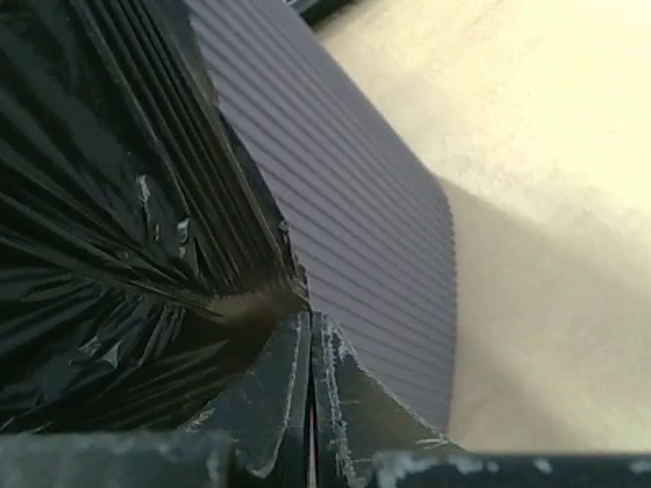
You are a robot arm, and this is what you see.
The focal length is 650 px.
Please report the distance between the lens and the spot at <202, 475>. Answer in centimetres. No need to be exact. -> It's about 3cm away.
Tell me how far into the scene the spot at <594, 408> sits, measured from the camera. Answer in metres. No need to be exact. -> It's roughly 0.26m from the lens.
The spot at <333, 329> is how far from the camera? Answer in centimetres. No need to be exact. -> The spot at <333, 329> sits about 13cm away.
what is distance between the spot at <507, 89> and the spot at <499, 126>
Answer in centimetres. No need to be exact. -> I'd say 2cm.
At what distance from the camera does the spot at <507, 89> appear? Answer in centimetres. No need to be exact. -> I'd estimate 33cm.
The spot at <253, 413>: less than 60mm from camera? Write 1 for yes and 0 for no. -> 0
